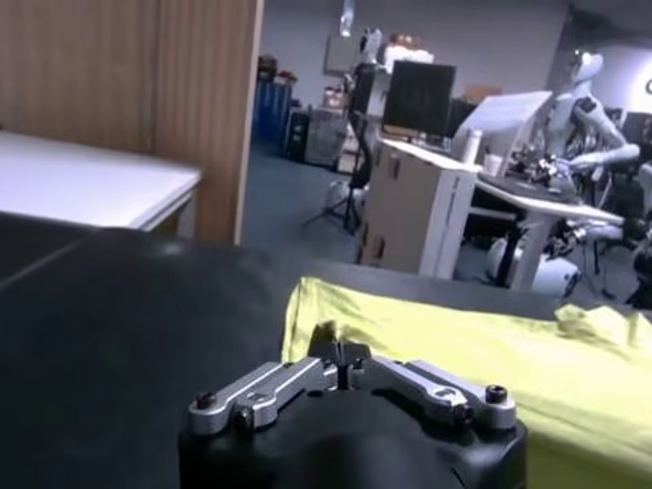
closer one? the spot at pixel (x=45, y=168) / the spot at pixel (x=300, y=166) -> The spot at pixel (x=45, y=168).
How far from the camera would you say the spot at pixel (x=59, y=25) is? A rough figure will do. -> 4ft.
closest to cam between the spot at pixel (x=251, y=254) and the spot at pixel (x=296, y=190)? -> The spot at pixel (x=251, y=254).
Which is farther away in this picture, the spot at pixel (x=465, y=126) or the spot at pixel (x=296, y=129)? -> The spot at pixel (x=296, y=129).
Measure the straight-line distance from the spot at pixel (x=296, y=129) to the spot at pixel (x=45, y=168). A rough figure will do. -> 20ft.
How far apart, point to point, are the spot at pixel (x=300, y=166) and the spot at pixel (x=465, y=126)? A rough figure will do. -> 11ft.
